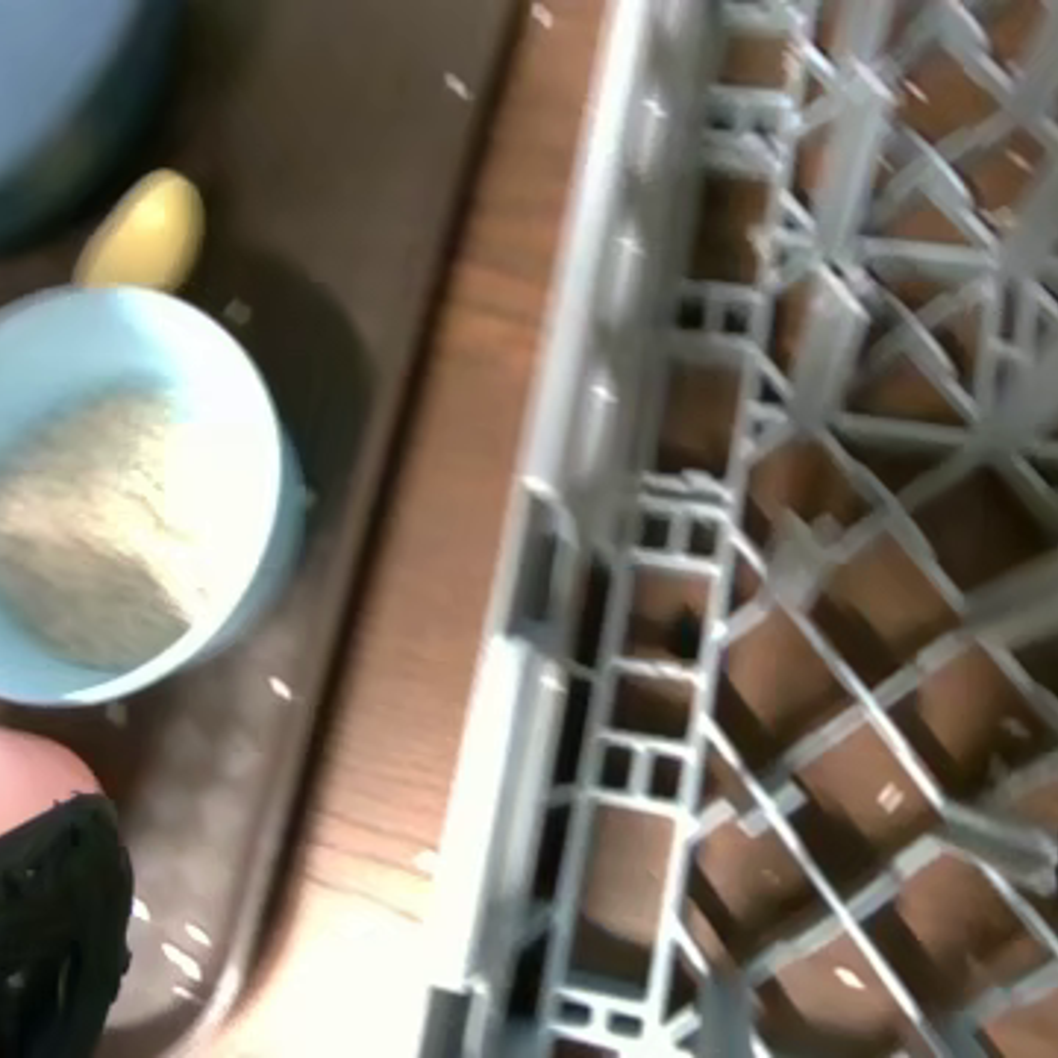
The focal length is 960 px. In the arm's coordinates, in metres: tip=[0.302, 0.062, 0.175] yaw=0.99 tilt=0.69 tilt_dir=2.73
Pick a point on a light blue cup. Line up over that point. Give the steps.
Light blue cup: at (74, 342)
Spot straight below the gripper: (666, 809)
Gap right in the image ≈ -0.173 m
Gap up in the image ≈ 0.133 m
Image right, in the arm's axes = (cos(yaw), sin(yaw)) = (cos(0.99), sin(0.99)) = (0.549, 0.836)
Image up, in the arm's axes = (-sin(yaw), cos(yaw)) = (-0.836, 0.549)
Move = gap right * image right + gap up * image up = -0.173 * (0.549, 0.836) + 0.133 * (-0.836, 0.549) = (-0.206, -0.072) m
New position = tip + move = (0.302, 0.062) + (-0.206, -0.072) = (0.096, -0.010) m
Length of the move = sqrt((-0.206)^2 + (-0.072)^2) = 0.218 m
Lined up before moving (within 0.02 m)? 0.218 >= 0.02, so no
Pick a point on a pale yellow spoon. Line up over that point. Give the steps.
Pale yellow spoon: at (139, 251)
Spot straight below the gripper: (666, 809)
Gap right in the image ≈ -0.172 m
Gap up in the image ≈ 0.176 m
Image right, in the arm's axes = (cos(yaw), sin(yaw)) = (cos(0.99), sin(0.99)) = (0.549, 0.836)
Image up, in the arm's axes = (-sin(yaw), cos(yaw)) = (-0.836, 0.549)
Move = gap right * image right + gap up * image up = -0.172 * (0.549, 0.836) + 0.176 * (-0.836, 0.549) = (-0.242, -0.047) m
New position = tip + move = (0.302, 0.062) + (-0.242, -0.047) = (0.060, 0.015) m
Length of the move = sqrt((-0.242)^2 + (-0.047)^2) = 0.247 m
Lined up before moving (within 0.02 m)? 0.247 >= 0.02, so no
